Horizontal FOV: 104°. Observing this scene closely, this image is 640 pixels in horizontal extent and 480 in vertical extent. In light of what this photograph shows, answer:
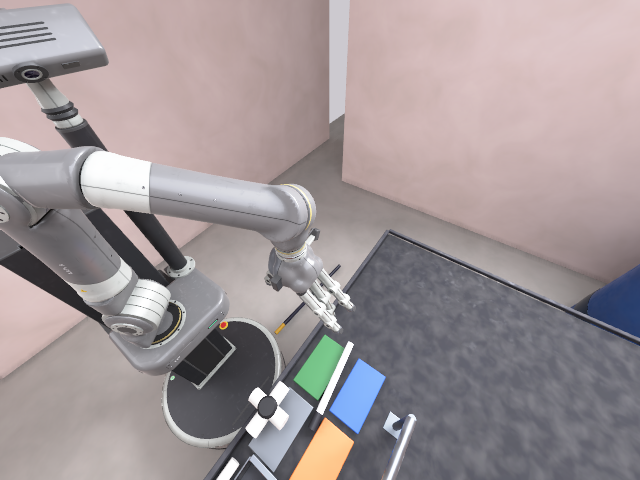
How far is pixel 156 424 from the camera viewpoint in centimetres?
136.1

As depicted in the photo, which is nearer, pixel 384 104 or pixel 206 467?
pixel 206 467

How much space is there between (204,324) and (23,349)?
69.41 inches

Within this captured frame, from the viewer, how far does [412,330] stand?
35.78 inches

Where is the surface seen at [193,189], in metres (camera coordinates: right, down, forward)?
(-0.177, -0.070, 0.350)

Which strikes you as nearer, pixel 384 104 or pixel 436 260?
pixel 436 260

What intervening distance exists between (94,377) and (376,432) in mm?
1755

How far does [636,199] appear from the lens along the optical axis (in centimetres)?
146.5

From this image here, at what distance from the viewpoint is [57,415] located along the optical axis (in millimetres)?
1401

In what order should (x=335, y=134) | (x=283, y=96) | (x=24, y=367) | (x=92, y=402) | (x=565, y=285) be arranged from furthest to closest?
(x=335, y=134), (x=283, y=96), (x=565, y=285), (x=24, y=367), (x=92, y=402)

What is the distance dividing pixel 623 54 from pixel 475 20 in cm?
69.5

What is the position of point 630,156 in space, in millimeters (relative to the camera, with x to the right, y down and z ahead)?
(1700, -457, 1371)

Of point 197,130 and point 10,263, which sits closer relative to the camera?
point 10,263

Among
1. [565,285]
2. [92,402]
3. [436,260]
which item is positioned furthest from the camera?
[565,285]

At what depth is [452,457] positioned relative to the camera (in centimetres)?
68.0

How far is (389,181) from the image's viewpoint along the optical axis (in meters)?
2.398

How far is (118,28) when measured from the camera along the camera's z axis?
51.13 inches

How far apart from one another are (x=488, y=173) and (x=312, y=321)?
166.8cm

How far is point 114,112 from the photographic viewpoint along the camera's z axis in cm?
142.9

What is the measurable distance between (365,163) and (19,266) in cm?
233.0

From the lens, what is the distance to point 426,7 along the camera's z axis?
147.4 cm

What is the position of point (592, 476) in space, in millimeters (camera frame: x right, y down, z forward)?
(705, 612, 648)

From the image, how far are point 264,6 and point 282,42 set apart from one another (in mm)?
287
